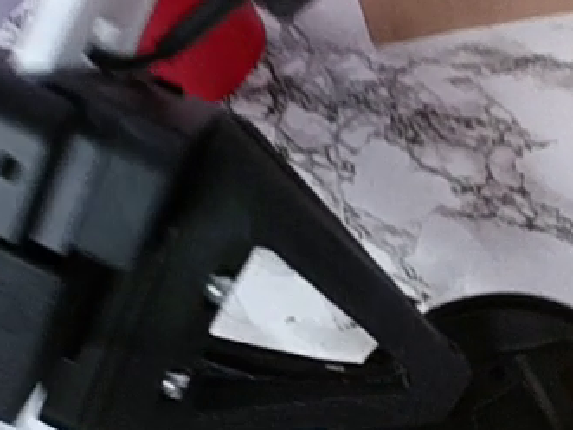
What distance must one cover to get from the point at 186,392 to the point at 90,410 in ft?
0.063

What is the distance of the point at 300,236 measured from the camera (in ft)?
0.340

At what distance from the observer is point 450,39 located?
13.34 inches

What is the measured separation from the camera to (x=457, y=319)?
152 mm

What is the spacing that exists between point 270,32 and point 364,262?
31.2cm

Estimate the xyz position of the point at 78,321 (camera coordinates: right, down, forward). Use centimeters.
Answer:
(-3.6, 1.8, 9.8)

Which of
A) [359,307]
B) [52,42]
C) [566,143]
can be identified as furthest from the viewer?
[566,143]

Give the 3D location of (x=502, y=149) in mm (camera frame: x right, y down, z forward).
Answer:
(112, -33, 295)

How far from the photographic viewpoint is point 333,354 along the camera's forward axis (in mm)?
275

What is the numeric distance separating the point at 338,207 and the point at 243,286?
64mm

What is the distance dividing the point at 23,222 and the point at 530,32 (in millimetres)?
326

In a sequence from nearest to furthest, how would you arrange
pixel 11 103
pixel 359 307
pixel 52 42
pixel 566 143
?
pixel 11 103
pixel 52 42
pixel 359 307
pixel 566 143

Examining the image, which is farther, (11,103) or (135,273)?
(135,273)

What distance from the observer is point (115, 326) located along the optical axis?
100 millimetres

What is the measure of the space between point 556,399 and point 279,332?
17.5cm

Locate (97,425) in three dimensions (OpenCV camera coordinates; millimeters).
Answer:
(-35, 40, 105)

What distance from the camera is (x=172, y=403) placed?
0.356ft

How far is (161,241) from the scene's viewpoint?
0.097m

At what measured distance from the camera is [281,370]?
13.1 cm

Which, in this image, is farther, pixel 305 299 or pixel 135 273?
pixel 305 299

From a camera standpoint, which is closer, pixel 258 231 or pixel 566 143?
pixel 258 231

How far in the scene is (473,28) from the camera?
0.337 m

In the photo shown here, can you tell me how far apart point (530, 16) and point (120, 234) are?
12.72 inches
